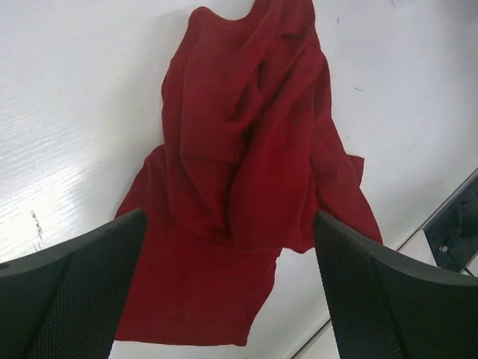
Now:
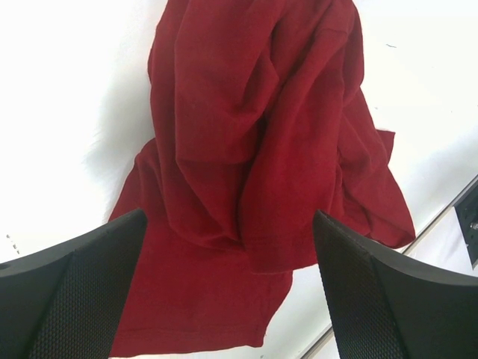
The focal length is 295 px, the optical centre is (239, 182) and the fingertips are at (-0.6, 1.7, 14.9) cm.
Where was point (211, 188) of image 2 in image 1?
[207, 181]
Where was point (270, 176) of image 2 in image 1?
[254, 174]
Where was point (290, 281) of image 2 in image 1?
[271, 281]
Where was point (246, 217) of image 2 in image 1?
[234, 208]
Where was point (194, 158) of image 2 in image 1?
[194, 153]
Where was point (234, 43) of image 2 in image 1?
[229, 71]
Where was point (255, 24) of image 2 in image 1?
[245, 59]
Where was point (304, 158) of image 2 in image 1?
[282, 162]
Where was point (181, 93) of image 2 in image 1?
[187, 104]
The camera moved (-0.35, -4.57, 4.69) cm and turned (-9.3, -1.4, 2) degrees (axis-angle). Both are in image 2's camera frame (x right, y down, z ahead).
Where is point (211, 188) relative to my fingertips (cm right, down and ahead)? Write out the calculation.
Match in image 1: (207, 181)
Lens distortion: small
Without the rotation = (207, 181) rotated by (9.3, 1.4, -2) degrees = (213, 134)
Shift in y = 134 - 188 = -54 px
Pixels from centre = 134 - 182 = -48 px
Depth = (focal length * move down - pixels from centre * move ahead) / shift = (295 * (-4.57) - (-48) * 4.69) / (-54) = (-1348.15 - (-225.12)) / (-54) = -1123.03 / (-54) = 20.8 cm
Right of the camera = (x - centre x) * depth / focal length = (211 - 239) * 20.8 / 295 = -2.0 cm
Down from the camera = (y - centre y) * depth / focal length = (188 - 182) * 20.8 / 295 = 0.4 cm
Offset = (right, down, depth) - fingertips = (-2.0, 0.4, 20.8) - (-0.6, 1.7, 14.9) = (-1.4, -1.3, 5.9) cm
Between the fingers? no
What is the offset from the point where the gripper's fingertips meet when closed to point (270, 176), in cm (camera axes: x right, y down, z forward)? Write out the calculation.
Match in image 1: (254, 174)
Lens distortion: small
Without the rotation = (254, 174) rotated by (9.3, 1.4, -2) degrees = (260, 125)
Shift in y = 125 - 176 = -51 px
Pixels from centre = 125 - 182 = -57 px
Depth = (focal length * move down - pixels from centre * move ahead) / shift = (295 * (-4.57) - (-57) * 4.69) / (-51) = (-1348.15 - (-267.33)) / (-51) = -1080.82 / (-51) = 21.2 cm
Right of the camera = (x - centre x) * depth / focal length = (270 - 239) * 21.2 / 295 = 2.2 cm
Down from the camera = (y - centre y) * depth / focal length = (176 - 182) * 21.2 / 295 = -0.4 cm
Offset = (right, down, depth) - fingertips = (2.2, -0.4, 21.2) - (-0.6, 1.7, 14.9) = (2.8, -2.1, 6.3) cm
Between the fingers? no
